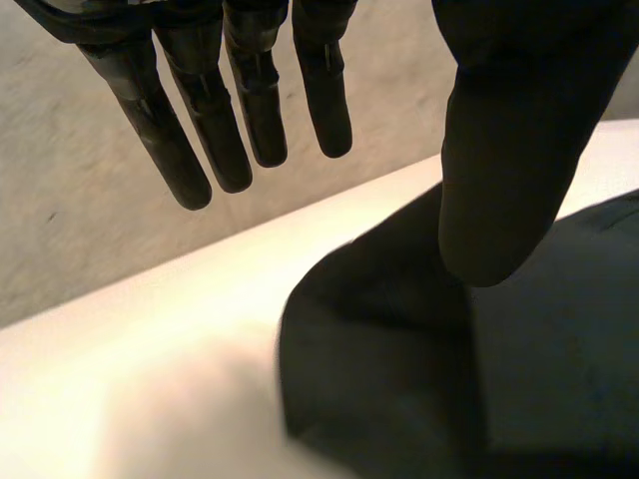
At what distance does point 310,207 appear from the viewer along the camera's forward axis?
2.010 ft

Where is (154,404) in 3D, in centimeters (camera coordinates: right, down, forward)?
(-10.2, 10.0, 23.9)

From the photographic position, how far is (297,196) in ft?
2.016

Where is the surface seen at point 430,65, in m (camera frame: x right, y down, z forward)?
(0.207, -0.333, 0.729)

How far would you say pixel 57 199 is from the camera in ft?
1.442

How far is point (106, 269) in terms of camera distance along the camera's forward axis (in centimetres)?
47.9

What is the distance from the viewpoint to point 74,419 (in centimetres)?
24.4

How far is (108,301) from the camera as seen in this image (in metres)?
0.431

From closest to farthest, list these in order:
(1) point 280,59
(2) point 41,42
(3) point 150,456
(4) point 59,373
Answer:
1. (3) point 150,456
2. (4) point 59,373
3. (2) point 41,42
4. (1) point 280,59

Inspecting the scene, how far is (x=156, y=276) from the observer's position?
1.546 ft

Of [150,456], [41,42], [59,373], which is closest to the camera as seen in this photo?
[150,456]

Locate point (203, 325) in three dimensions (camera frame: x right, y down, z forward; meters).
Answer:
(-0.096, 0.068, 0.320)

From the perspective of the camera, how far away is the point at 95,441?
22.0 cm

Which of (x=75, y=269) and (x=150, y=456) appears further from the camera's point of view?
(x=75, y=269)

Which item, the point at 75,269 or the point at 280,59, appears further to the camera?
the point at 280,59

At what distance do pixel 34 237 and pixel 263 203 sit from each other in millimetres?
283

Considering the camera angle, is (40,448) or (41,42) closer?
(40,448)

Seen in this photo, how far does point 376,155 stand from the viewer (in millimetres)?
691

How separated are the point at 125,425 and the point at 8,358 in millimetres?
211

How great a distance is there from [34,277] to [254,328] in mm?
309

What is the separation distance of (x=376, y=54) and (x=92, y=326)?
58.1cm

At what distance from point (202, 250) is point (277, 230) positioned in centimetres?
10.4

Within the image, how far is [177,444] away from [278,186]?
0.435 metres
